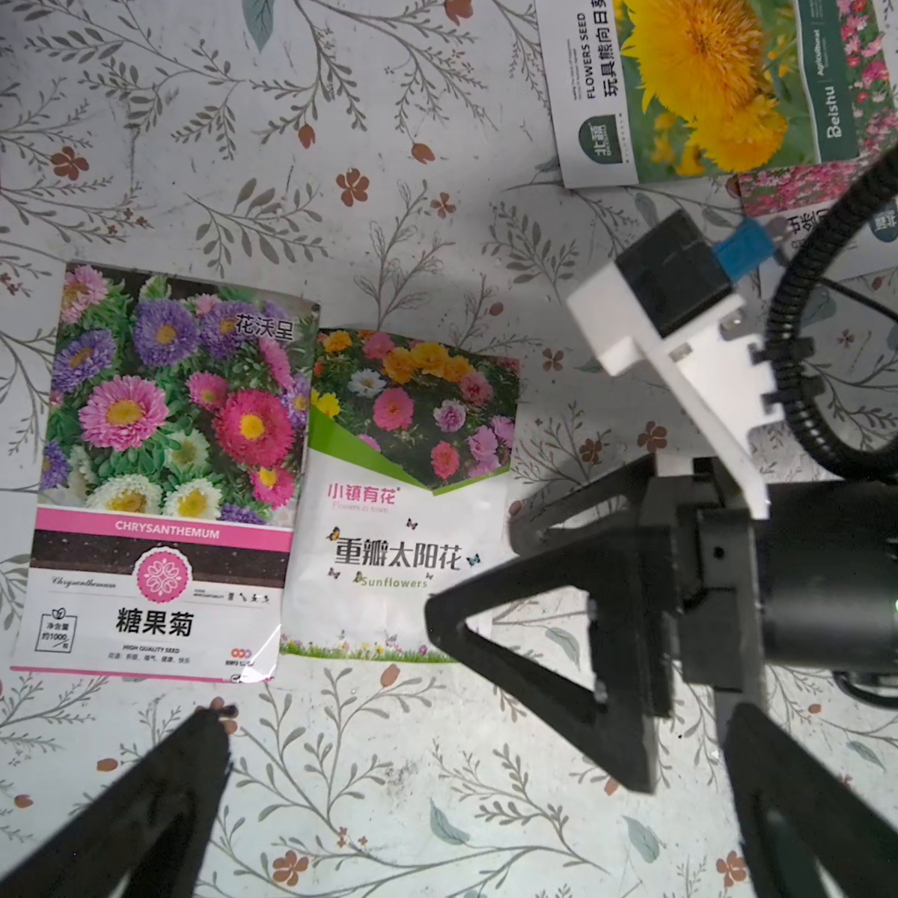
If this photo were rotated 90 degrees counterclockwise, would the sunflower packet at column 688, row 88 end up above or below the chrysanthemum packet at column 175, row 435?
above

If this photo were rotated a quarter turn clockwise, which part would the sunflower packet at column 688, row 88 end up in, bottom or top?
bottom

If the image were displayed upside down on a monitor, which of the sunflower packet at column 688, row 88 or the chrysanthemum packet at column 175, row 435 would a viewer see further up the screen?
the chrysanthemum packet

